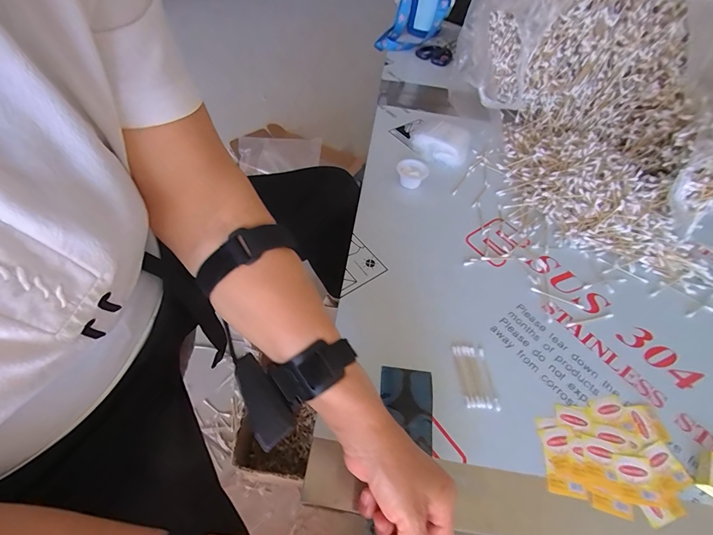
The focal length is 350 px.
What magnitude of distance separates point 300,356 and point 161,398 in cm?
19.7

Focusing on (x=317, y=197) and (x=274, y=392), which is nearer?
(x=274, y=392)

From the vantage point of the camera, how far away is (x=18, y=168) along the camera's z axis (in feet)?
0.493

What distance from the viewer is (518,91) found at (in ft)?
2.281

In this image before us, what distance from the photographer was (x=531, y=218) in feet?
1.871

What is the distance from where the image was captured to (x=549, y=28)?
646 mm

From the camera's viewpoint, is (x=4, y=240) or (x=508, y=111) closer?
(x=4, y=240)

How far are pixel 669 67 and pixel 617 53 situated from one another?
10.8cm

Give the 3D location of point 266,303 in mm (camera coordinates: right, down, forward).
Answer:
(-70, 28, 269)

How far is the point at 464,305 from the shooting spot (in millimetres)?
466

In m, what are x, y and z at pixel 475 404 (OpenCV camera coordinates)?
(0.134, 0.154, 0.392)

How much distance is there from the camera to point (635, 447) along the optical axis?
1.233 ft

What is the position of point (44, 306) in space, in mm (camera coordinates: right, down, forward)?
(-151, 19, 168)

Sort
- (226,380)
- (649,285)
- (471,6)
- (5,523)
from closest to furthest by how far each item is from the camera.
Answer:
(5,523), (649,285), (471,6), (226,380)

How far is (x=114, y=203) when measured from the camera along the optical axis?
0.193 meters

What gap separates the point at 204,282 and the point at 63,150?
14.7 centimetres

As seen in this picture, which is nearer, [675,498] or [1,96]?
[1,96]

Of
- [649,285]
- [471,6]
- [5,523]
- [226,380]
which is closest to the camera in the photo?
[5,523]

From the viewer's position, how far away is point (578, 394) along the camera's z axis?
16.12 inches

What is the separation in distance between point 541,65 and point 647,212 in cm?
33.5

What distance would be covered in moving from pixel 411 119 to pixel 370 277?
0.419m

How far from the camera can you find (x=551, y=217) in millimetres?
563

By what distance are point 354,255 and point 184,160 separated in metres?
0.304
